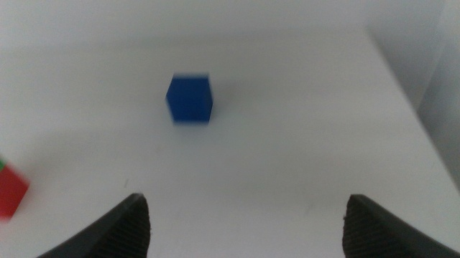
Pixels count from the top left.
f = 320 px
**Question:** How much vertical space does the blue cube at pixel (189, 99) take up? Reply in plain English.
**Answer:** It stands 52 mm high.

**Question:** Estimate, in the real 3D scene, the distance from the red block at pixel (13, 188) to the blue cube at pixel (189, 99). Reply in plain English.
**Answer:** That's roughly 224 mm.

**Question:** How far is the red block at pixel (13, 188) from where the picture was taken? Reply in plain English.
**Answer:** Roughly 367 mm from the viewpoint.

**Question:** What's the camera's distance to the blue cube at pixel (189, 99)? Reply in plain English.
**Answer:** Maybe 414 mm.

